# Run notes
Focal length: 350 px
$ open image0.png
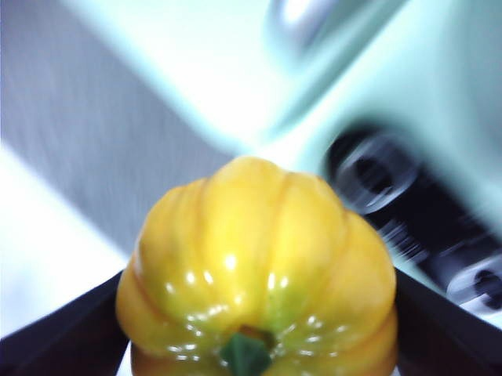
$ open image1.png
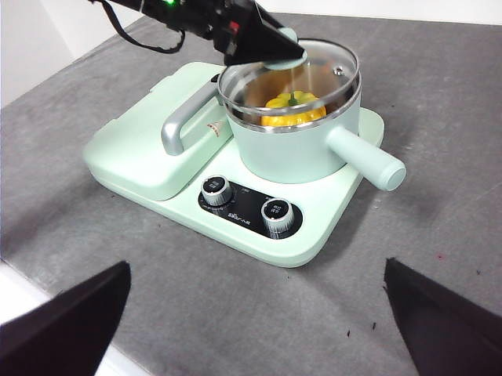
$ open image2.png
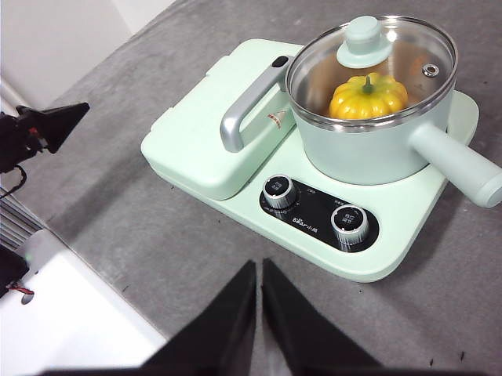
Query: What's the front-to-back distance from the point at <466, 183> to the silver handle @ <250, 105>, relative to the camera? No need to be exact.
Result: 12 centimeters
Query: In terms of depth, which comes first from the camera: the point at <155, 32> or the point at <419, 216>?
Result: the point at <419, 216>
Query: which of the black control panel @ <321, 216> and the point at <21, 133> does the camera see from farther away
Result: the point at <21, 133>
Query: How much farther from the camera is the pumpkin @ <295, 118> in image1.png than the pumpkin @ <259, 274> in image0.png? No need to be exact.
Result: 28 centimeters
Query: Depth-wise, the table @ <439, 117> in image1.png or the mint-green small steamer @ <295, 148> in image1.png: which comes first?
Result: the mint-green small steamer
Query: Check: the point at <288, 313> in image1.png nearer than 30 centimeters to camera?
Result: no
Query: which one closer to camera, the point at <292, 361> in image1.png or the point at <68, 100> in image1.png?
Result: the point at <292, 361> in image1.png
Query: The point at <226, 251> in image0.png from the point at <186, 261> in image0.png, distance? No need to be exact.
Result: 1 centimeter
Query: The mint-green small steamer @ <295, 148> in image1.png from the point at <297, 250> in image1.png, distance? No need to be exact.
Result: 11 centimeters
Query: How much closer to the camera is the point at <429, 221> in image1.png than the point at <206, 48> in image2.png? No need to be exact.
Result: 34 centimeters
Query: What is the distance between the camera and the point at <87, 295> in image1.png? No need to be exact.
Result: 10 centimeters
